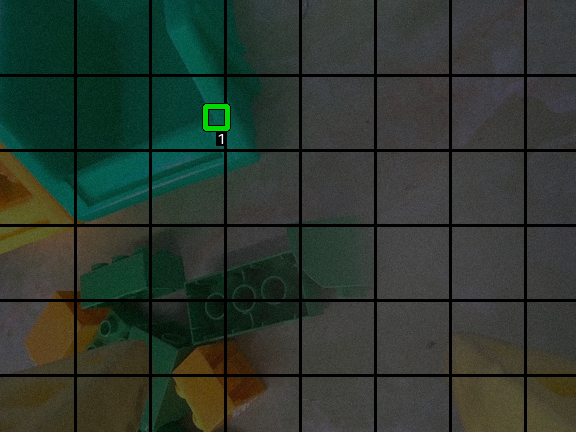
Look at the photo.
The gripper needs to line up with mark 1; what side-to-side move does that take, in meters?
0.035 m to the left.
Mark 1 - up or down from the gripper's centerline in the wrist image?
Up.
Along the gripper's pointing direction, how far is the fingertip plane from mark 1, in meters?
0.094 m.
